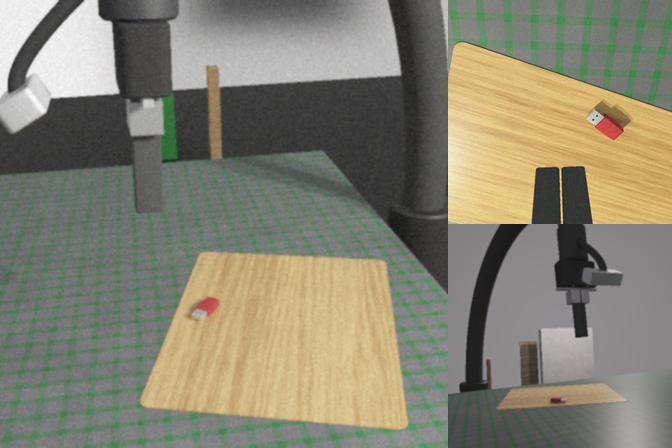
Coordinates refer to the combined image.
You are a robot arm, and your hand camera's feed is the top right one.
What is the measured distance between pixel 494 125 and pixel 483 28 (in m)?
0.092

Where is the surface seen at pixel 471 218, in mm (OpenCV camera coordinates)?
(-106, 128, 335)

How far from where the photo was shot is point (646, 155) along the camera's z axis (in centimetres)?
28.6

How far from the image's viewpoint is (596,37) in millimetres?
231

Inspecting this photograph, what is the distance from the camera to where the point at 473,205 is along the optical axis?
32.4cm

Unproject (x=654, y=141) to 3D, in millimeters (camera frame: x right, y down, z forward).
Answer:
(94, 29, 277)

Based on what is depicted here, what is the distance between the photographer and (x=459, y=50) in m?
0.237

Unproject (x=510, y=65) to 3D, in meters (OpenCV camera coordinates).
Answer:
(-0.043, -0.041, 0.242)

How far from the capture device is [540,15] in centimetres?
22.3

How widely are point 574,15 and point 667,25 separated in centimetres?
7.6

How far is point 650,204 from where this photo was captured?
0.318 metres

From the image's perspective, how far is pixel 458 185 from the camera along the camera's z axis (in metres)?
0.309

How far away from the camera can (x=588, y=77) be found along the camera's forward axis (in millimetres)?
247

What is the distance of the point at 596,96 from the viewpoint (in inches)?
10.04

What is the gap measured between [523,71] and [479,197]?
16.3cm
